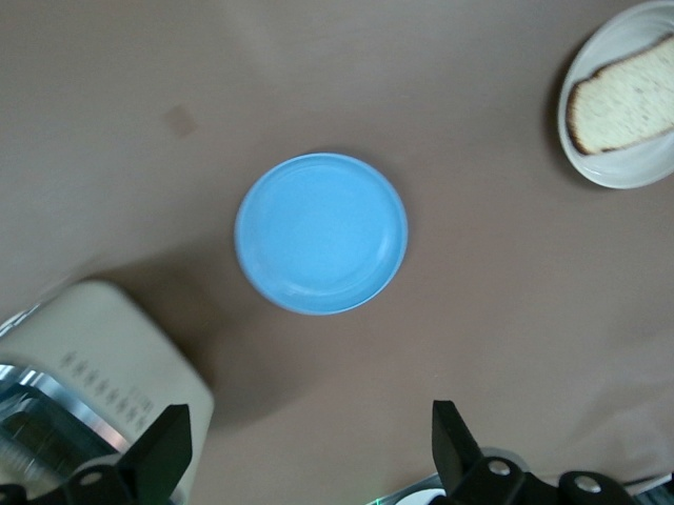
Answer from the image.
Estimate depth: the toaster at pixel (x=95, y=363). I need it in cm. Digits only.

38.6

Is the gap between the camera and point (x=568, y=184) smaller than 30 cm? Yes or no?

No

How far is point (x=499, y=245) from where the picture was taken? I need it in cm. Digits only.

53.2

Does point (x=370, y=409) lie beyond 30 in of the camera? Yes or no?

No

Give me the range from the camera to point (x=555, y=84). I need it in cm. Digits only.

46.9

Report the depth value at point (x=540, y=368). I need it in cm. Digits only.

61.0

